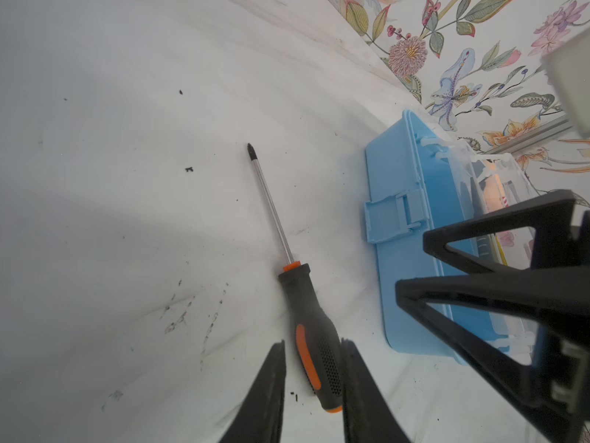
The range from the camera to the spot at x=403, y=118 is 28.6 centimeters.
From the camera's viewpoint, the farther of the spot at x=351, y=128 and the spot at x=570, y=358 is the spot at x=351, y=128.
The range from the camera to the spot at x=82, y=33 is 16.7 centimeters.
